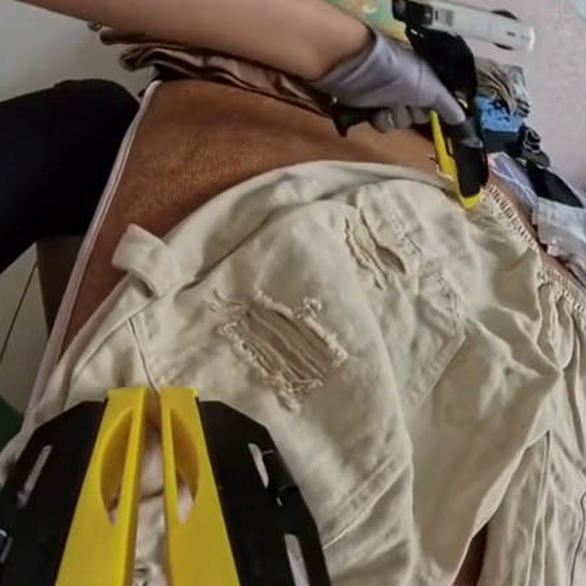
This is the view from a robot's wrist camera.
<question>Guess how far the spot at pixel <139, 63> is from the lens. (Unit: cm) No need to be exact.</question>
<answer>63 centimetres</answer>
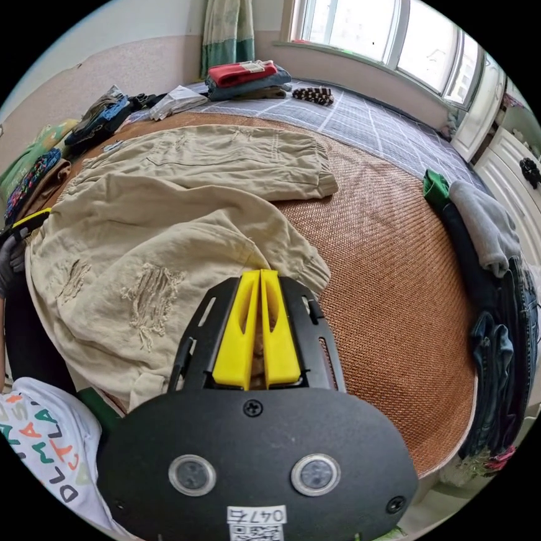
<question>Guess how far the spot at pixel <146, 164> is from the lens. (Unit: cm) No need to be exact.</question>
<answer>30 centimetres</answer>
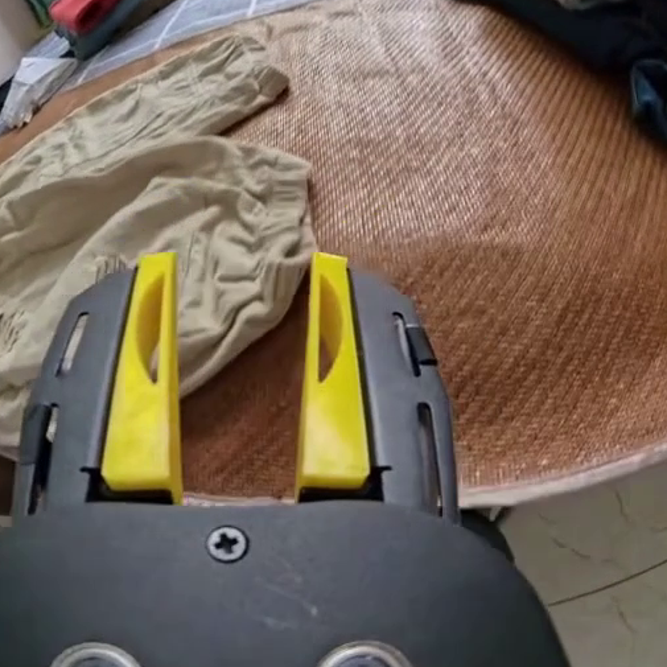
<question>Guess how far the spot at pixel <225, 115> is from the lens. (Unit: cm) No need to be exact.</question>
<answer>38 centimetres</answer>
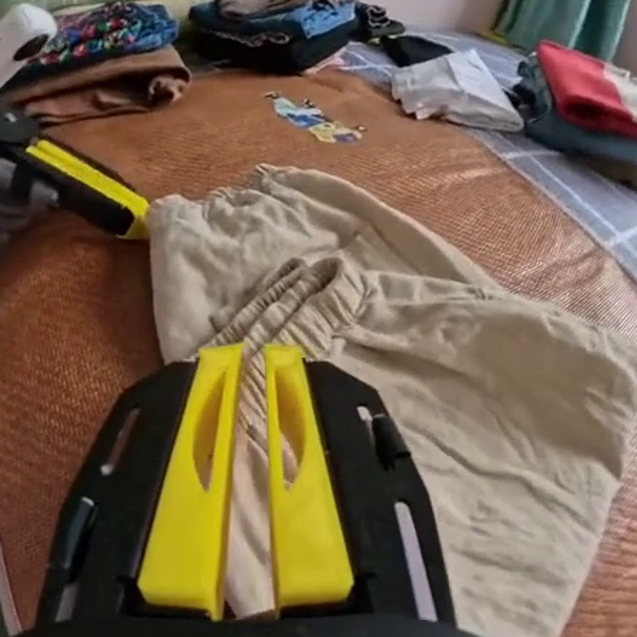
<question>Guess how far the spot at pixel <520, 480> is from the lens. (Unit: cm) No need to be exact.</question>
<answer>25 centimetres</answer>
